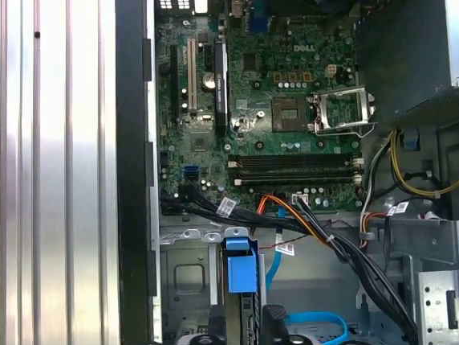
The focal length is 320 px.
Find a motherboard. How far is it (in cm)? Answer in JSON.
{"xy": [238, 82], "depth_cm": 38.8}
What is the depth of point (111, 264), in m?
0.385
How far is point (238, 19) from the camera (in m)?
0.381
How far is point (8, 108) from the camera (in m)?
0.392
